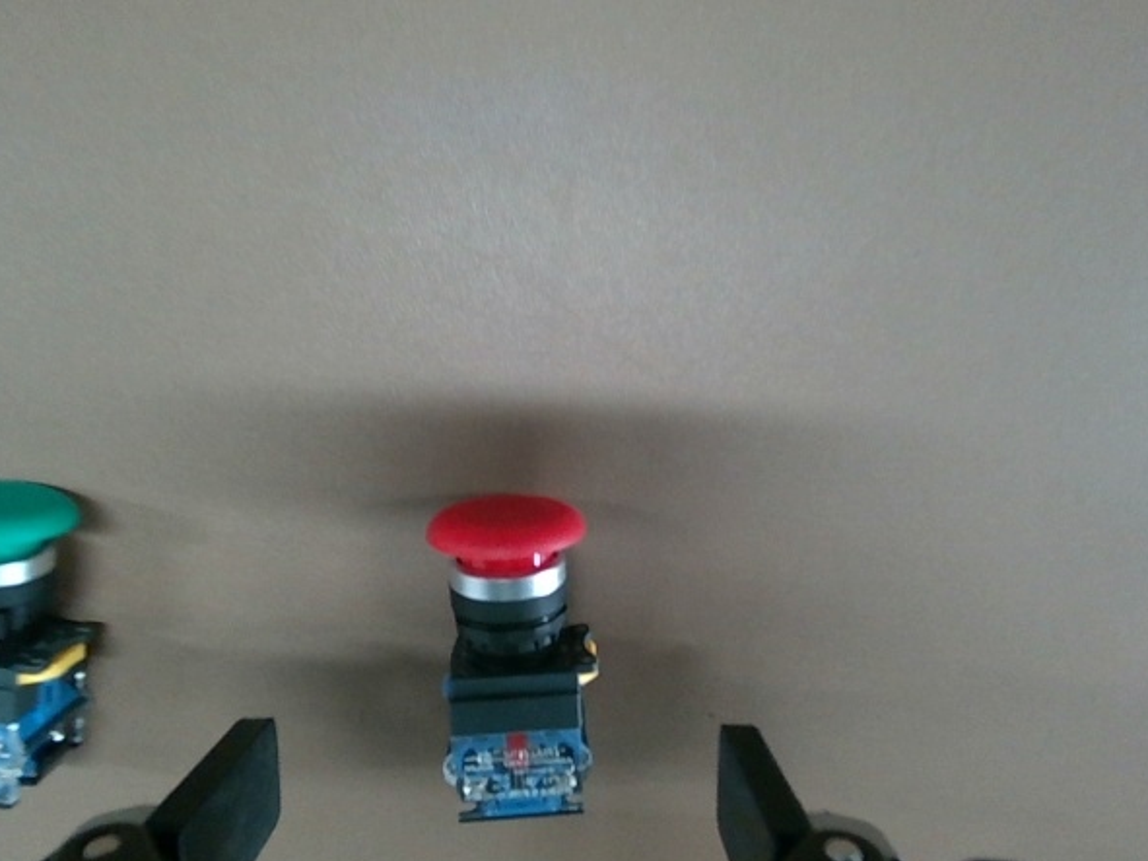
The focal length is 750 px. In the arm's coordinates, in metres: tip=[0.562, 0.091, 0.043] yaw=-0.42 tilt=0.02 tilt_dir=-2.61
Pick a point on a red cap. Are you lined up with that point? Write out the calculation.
Red cap: at (500, 535)
Where the gripper would land: (510, 704)
Gap right in the image ≈ -0.001 m
Gap up in the image ≈ 0.042 m
Image right, in the arm's axes = (cos(yaw), sin(yaw)) = (cos(-0.42), sin(-0.42)) = (0.913, -0.408)
Image up, in the arm's axes = (-sin(yaw), cos(yaw)) = (0.408, 0.913)
Move = gap right * image right + gap up * image up = -0.001 * (0.913, -0.408) + 0.042 * (0.408, 0.913) = (0.016, 0.039) m
New position = tip + move = (0.562, 0.091) + (0.016, 0.039) = (0.578, 0.130) m
Distance to move = sqrt(0.016^2 + 0.039^2) = 0.042 m
Lined up (within 0.02 m)? 0.042 >= 0.02, so no
